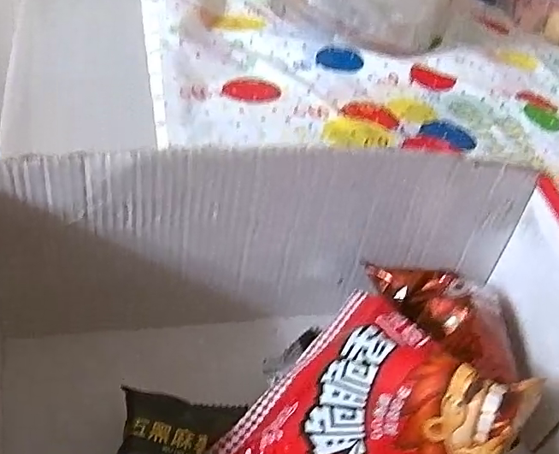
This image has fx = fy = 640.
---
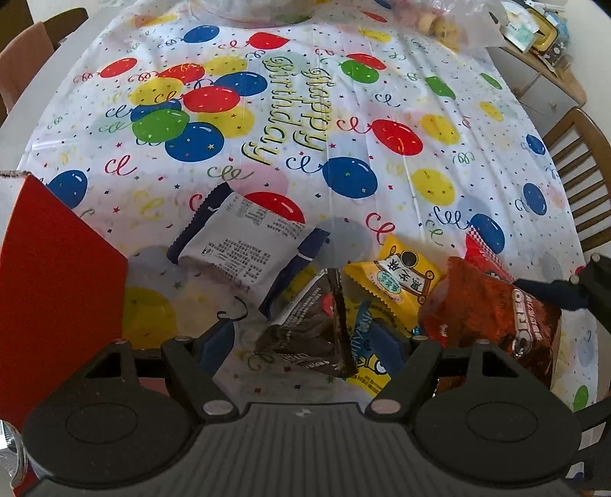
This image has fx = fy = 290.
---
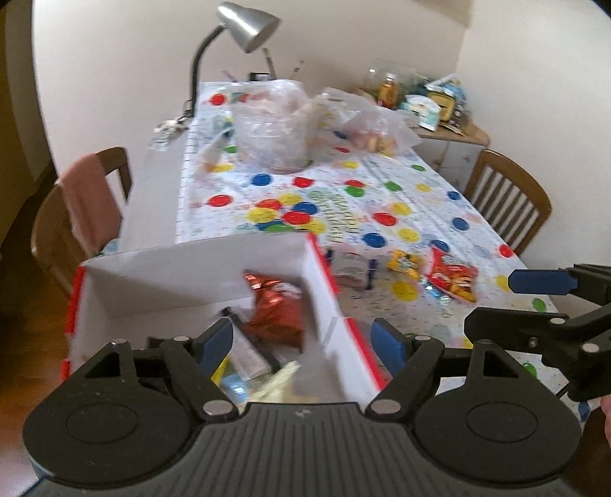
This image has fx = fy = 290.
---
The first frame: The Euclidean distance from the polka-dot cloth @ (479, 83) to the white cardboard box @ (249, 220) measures 406 mm.
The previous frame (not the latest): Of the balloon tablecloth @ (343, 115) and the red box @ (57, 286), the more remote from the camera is the balloon tablecloth.
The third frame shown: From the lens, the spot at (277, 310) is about 314 mm away.
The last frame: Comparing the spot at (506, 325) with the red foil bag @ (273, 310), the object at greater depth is the red foil bag @ (273, 310).
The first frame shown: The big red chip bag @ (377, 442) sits 224 mm from the camera.
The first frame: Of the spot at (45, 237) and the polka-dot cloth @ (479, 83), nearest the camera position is the spot at (45, 237).
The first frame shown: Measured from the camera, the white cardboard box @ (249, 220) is 296 mm away.
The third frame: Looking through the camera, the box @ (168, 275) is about 312 mm away.
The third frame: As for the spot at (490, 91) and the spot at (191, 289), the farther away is the spot at (490, 91).
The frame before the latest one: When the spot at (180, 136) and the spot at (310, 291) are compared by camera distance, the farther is the spot at (180, 136).
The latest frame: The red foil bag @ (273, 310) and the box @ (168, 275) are 132 mm apart.
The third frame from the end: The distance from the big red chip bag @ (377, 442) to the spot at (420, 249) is 134 mm.
